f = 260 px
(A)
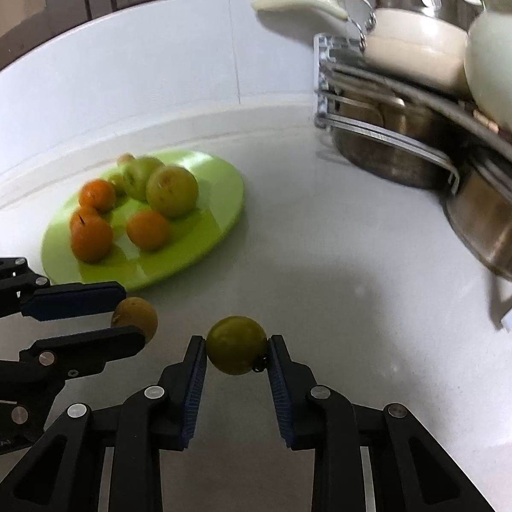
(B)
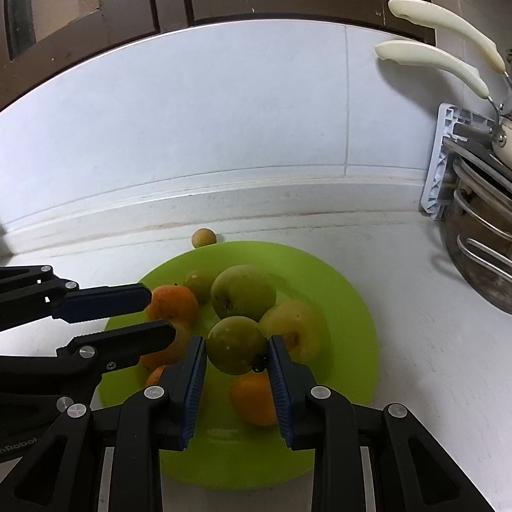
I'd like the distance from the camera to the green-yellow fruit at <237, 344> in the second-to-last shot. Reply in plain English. It's 108 mm away.
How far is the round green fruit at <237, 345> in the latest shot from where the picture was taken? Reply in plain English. Roughly 108 mm.
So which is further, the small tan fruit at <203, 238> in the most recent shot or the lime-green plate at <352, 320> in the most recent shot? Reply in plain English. The small tan fruit is farther.
